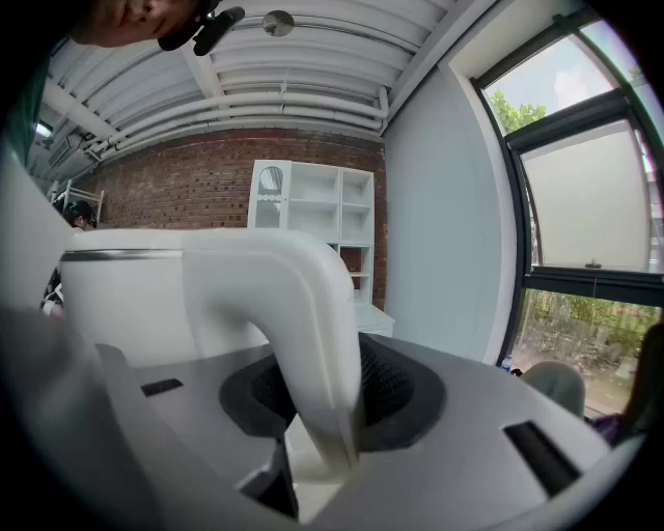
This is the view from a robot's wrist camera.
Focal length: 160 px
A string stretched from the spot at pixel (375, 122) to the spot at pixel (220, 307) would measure 2.01m.
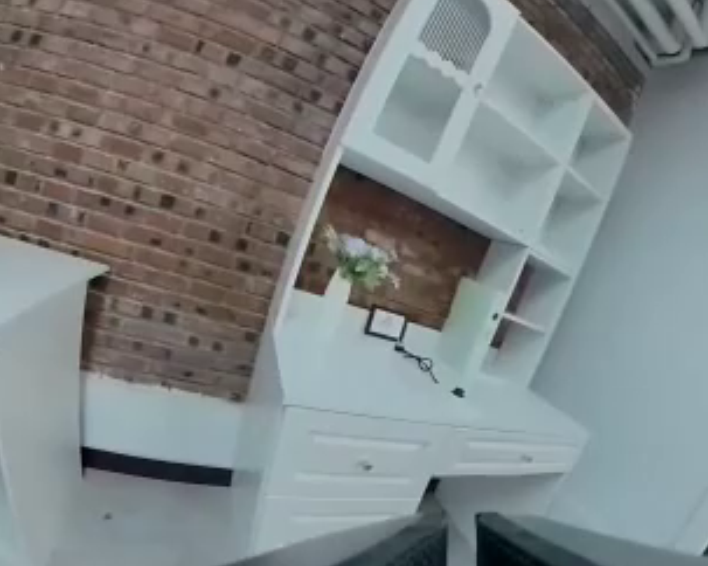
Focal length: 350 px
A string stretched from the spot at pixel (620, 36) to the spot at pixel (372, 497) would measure 2.44m.
